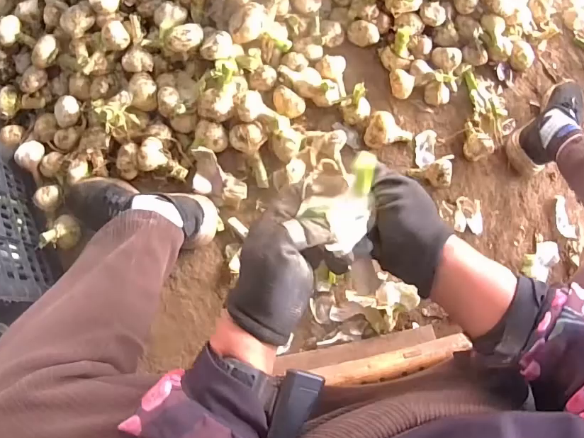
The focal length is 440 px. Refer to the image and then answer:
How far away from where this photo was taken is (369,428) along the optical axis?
310mm

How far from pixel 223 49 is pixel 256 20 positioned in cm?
6.6

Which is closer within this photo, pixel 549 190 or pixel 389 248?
pixel 389 248

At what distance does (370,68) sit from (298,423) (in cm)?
60.0

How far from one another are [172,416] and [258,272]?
0.129m

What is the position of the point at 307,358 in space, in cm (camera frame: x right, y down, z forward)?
(2.3, 20.4, 61.6)

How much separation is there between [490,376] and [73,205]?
625mm

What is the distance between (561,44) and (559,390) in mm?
745

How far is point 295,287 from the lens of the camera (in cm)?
33.7

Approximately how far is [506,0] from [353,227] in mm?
572

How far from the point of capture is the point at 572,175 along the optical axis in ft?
1.817

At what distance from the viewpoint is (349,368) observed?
49.4cm

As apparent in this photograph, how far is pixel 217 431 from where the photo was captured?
0.962 ft

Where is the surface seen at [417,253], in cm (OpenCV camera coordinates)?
(10.5, 2.9, 35.5)

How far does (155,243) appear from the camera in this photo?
53.9 centimetres

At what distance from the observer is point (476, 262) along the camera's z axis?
1.119 ft

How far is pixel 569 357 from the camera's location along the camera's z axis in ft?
0.929

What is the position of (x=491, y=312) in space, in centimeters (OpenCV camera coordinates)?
(16.5, 7.6, 32.8)

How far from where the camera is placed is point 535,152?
63.2 cm
